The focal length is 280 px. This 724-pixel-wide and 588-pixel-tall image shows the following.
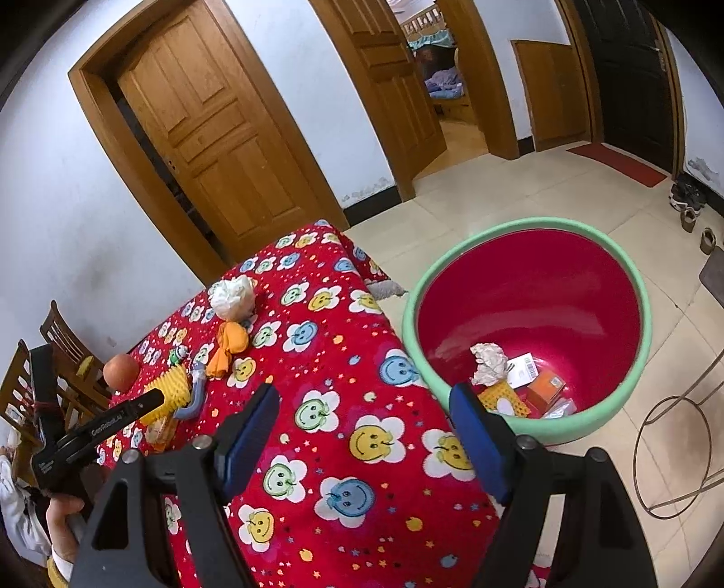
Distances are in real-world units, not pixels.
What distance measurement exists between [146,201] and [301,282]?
1.50 metres

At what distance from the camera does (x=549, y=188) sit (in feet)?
3.81

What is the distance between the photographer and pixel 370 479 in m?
0.15

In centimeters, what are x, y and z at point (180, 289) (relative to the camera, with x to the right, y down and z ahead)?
(-118.4, -16.7, 152.3)

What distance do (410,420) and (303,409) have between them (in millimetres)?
85

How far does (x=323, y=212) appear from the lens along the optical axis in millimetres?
1663

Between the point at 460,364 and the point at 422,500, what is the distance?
289mm

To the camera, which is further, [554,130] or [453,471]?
[554,130]

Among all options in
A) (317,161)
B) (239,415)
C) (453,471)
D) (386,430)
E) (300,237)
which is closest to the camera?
(239,415)

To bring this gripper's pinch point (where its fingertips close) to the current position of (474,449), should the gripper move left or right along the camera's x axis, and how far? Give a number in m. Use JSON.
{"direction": "right", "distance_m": 0.038}

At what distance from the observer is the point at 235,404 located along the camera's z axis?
233mm

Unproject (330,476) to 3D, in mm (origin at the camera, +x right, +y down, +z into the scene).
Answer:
(-21, 105, 158)

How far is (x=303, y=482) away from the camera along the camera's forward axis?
0.16 meters

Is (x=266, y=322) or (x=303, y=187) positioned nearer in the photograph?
(x=266, y=322)

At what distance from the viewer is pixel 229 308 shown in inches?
10.95

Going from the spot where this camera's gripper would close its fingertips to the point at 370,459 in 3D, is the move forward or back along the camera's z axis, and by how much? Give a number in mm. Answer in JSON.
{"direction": "forward", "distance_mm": 29}

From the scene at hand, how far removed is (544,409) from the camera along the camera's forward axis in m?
0.32

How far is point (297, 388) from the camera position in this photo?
21.8 centimetres

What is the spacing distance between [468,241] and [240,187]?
5.501ft

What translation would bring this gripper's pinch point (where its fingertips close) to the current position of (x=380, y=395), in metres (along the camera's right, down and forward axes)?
(0.011, 0.019, 0.059)

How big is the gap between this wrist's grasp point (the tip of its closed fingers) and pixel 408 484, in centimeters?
6.7

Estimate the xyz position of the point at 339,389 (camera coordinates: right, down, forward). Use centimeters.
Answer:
(-1.8, 5.6, 20.3)

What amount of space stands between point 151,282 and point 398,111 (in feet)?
6.55

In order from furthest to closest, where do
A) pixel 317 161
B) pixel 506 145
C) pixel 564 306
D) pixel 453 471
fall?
pixel 506 145
pixel 317 161
pixel 564 306
pixel 453 471

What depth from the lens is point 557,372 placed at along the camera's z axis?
34.3 centimetres

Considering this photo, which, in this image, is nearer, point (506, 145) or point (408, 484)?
point (408, 484)

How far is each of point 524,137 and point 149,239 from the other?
2549 millimetres
